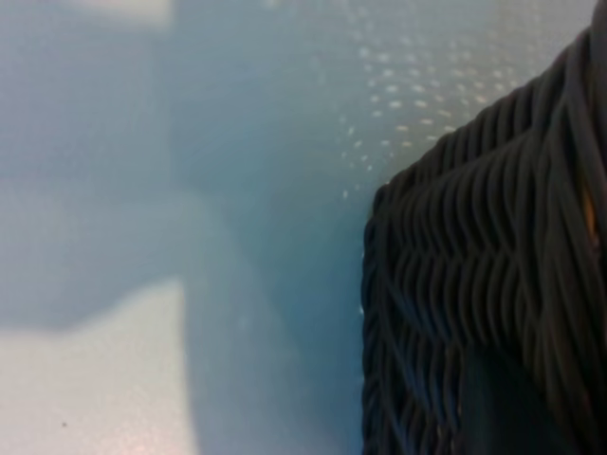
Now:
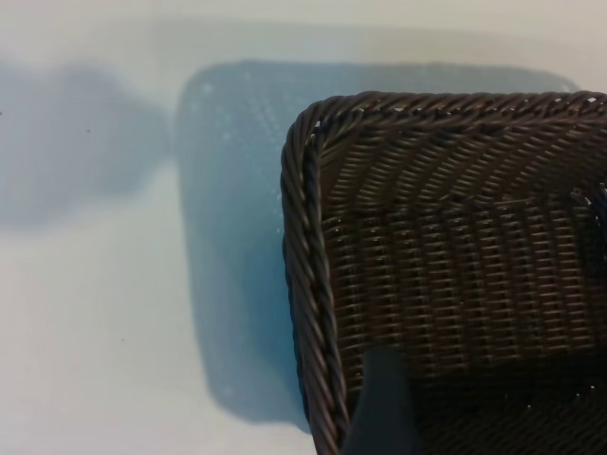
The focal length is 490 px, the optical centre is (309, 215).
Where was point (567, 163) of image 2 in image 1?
out of view
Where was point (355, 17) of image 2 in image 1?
out of view
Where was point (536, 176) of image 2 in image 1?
out of view
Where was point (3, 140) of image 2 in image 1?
out of view
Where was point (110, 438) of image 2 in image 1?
out of view
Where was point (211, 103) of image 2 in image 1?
out of view
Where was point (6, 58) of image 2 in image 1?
out of view
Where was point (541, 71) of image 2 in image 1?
out of view
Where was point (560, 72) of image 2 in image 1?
out of view
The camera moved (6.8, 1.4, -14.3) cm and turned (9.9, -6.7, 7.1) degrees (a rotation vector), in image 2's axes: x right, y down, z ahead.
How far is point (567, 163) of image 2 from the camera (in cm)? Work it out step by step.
Match in image 1: out of view, so can't triangulate
Depth by eye ≈ 30.1 cm
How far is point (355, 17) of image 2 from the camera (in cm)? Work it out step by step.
Match in image 1: out of view, so can't triangulate
Depth by eye ≈ 32.6 cm
